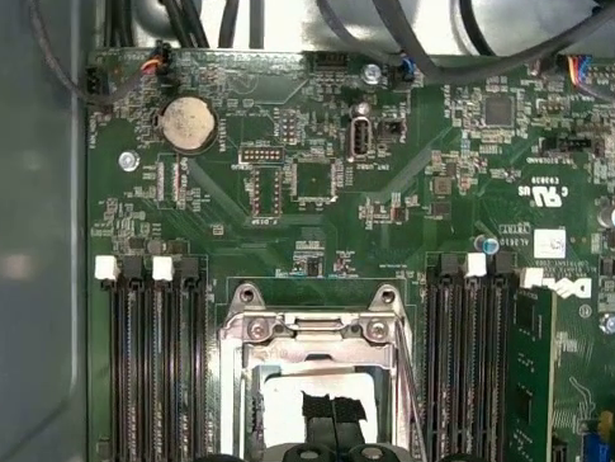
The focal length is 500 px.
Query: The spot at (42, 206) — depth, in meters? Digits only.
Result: 0.167
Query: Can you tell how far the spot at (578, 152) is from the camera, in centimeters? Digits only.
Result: 20.6
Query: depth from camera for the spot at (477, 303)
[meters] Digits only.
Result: 0.202
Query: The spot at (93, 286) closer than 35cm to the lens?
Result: Yes
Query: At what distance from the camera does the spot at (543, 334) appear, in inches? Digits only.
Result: 7.0
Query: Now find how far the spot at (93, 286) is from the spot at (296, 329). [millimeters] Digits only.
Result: 82
